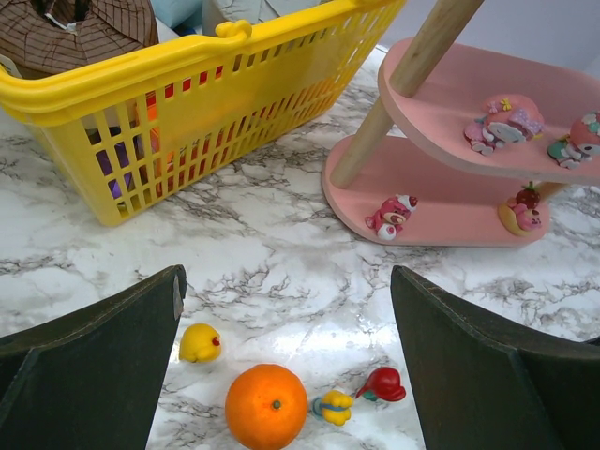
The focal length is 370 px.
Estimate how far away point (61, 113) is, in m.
0.204
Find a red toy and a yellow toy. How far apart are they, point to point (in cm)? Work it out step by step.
Red toy: at (382, 384), depth ≈ 37.6 cm
Yellow toy: at (201, 344), depth ≈ 33.4 cm
Offset across the image ≈ 18.3 cm
Depth offset = 37.6 - 33.4 = 4.2 cm
Distance = √(offset across the image² + depth offset²) = √(18.3² + 4.2²) = 18.8 cm
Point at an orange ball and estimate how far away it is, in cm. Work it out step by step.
Position in the image: (267, 398)
Edge pixels: (225, 406), (307, 406)
Apparent size = 307 - 225 = 82 px
Physical size ≈ 7.4 cm
Distance = focal length · physical size / apparent size = 370 · 7.4 / 82 = 33.4 cm
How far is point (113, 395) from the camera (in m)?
0.095
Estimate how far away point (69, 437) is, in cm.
7.8
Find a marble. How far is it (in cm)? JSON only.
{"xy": [292, 288], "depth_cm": 44.2}
